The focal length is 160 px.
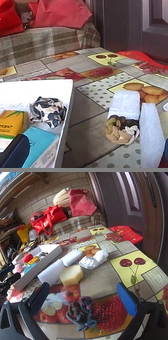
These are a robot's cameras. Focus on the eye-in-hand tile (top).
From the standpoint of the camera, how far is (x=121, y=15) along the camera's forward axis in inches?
34.40

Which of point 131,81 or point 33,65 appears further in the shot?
point 33,65

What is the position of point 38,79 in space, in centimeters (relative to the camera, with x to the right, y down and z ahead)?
(-13.5, -1.4, 47.4)

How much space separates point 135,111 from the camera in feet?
0.861

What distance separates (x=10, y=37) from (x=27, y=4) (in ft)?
0.871

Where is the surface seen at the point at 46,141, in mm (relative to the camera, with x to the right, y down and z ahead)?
(-48, 71, 192)

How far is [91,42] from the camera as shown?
824mm

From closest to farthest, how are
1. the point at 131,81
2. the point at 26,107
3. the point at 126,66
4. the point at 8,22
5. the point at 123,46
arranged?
the point at 26,107 → the point at 131,81 → the point at 126,66 → the point at 8,22 → the point at 123,46

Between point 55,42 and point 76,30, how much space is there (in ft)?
0.392

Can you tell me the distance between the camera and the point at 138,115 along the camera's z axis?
0.257m

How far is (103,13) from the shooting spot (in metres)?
0.823

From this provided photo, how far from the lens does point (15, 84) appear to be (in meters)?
0.354

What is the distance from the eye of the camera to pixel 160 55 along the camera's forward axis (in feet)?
2.535

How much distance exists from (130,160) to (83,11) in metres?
0.712

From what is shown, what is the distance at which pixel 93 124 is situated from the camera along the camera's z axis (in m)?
0.270

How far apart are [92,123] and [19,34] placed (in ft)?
1.978

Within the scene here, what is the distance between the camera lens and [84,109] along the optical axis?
31.5cm

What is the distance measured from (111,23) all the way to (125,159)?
31.55 inches

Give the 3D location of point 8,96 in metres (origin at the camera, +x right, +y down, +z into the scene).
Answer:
(-0.182, 0.028, 0.361)

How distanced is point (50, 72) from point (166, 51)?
573mm

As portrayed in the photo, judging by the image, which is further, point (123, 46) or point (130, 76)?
point (123, 46)

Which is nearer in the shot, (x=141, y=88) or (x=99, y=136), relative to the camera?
(x=99, y=136)

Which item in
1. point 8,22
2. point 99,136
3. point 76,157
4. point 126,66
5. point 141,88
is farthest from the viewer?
point 8,22
